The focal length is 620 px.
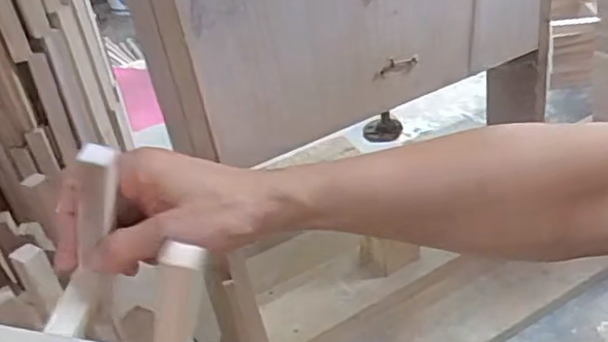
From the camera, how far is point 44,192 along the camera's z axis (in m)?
0.594

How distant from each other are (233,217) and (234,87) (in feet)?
0.411

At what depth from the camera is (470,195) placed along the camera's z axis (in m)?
0.397

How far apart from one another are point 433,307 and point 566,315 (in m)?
0.147

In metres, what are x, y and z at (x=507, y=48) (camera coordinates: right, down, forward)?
(0.202, -0.121, 0.594)

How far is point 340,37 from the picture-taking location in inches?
20.22

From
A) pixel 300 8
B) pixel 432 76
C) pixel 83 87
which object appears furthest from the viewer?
pixel 83 87

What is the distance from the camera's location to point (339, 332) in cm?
66.5

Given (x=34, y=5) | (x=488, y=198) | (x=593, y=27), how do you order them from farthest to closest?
(x=593, y=27), (x=34, y=5), (x=488, y=198)

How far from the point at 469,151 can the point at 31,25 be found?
0.461 m

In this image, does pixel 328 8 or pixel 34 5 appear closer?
pixel 328 8

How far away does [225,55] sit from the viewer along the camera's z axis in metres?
0.471

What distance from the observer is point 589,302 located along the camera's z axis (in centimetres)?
66.9

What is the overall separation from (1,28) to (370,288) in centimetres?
45.6

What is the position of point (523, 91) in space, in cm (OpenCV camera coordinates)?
(23.8, -8.6, 64.6)

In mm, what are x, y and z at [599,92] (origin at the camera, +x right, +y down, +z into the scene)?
(367, -97, 736)

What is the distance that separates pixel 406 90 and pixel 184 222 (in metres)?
0.259

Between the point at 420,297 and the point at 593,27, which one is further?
the point at 593,27

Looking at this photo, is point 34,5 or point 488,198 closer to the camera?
point 488,198

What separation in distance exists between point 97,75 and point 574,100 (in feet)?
2.493

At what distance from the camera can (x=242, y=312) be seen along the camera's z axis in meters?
0.598

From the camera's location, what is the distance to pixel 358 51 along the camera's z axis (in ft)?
1.730

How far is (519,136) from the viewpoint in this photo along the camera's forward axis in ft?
1.281
